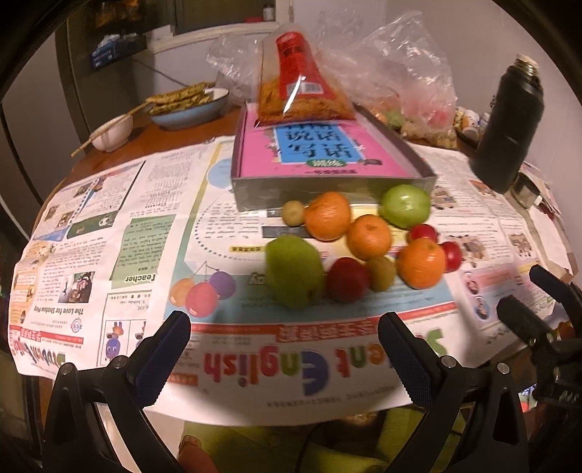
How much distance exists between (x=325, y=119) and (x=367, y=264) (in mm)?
287

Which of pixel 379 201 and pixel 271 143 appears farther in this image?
pixel 271 143

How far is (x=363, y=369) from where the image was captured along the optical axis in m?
0.13

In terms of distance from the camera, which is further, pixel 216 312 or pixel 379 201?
pixel 379 201

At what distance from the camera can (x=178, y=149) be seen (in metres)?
0.31

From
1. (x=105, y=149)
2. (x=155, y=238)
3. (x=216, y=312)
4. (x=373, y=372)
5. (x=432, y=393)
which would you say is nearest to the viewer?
(x=432, y=393)

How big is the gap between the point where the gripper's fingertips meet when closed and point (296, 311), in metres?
0.03

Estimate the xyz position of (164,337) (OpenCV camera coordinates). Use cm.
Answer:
(-5.0, 3.6, 7.7)

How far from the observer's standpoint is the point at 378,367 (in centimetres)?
12.8

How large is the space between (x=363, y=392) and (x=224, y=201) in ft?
0.70

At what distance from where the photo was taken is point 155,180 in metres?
0.26

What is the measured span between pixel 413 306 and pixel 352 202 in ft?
0.40

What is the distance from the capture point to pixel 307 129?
32.8 cm

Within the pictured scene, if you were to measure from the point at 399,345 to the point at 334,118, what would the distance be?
1.204 ft

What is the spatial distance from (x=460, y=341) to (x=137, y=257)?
0.30 m

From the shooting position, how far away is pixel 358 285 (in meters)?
0.15

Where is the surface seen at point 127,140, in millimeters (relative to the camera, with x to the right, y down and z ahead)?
(-362, -248, 372)

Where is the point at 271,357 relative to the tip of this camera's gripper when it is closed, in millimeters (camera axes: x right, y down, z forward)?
(-10, 36, 3)

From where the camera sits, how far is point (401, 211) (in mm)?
186

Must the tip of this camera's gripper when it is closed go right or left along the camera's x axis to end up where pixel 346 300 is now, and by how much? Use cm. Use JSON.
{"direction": "right", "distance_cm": 4.2}

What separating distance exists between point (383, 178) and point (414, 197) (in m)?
0.04

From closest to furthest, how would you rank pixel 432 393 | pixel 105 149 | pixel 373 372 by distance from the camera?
pixel 432 393 → pixel 373 372 → pixel 105 149

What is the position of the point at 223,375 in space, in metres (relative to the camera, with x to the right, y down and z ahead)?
(-0.041, 0.082, 0.125)

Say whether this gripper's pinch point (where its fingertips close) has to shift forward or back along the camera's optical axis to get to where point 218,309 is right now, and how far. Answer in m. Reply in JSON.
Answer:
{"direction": "forward", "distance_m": 0.024}

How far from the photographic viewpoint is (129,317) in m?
0.14

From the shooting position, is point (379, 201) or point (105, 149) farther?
point (105, 149)

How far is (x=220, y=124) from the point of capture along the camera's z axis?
370 mm
